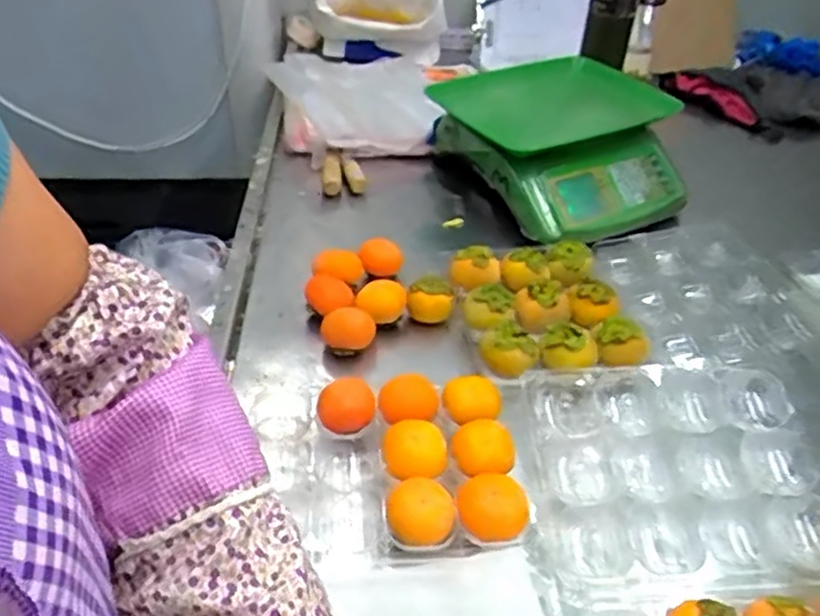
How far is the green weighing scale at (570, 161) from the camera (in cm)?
90.0
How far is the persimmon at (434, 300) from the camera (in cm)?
70.6
